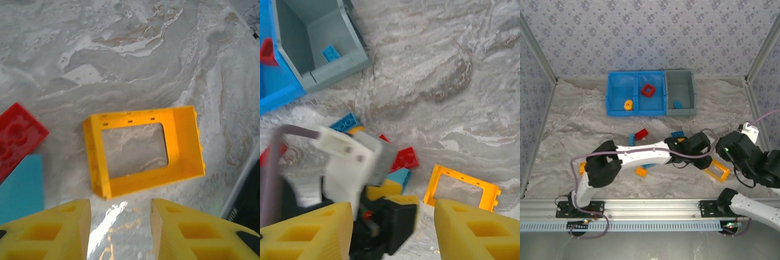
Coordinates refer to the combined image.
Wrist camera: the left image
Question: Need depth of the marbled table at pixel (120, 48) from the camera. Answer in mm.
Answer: 214 mm

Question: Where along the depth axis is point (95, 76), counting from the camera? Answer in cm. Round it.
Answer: 20 cm

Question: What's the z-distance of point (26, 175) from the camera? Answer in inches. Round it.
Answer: 5 in

